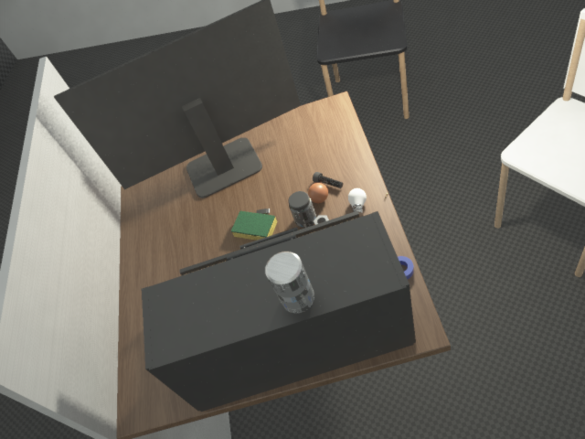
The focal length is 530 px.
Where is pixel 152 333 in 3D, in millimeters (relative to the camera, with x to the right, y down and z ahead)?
(-278, 226, 1050)

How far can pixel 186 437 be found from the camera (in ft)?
5.403

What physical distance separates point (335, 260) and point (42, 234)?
0.655 meters

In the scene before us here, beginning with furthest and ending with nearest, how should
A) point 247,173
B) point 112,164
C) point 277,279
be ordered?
1. point 247,173
2. point 112,164
3. point 277,279

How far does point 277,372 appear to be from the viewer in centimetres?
114.6

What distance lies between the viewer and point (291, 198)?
1.405 meters

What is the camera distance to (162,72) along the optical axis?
1349 millimetres

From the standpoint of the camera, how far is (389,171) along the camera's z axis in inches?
105.94

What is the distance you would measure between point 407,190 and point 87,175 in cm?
158.5

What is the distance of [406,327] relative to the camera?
1118 millimetres

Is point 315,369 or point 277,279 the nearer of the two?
point 277,279

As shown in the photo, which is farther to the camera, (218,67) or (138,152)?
(138,152)

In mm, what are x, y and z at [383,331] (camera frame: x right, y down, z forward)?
(190, 234, 1106)

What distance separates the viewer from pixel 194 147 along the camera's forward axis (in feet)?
5.111

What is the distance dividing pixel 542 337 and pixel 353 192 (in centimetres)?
113.8

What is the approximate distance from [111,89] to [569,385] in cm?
183.0

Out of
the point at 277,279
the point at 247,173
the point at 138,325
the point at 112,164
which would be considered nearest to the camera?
the point at 277,279

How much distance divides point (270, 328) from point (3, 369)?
471 mm

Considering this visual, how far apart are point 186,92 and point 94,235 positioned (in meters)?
0.456

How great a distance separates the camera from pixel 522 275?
2.205m

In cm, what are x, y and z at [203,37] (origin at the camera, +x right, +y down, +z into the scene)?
(-22.3, -45.5, 132.7)

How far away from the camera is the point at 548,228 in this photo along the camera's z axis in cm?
230.4

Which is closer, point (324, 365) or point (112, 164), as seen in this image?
point (324, 365)
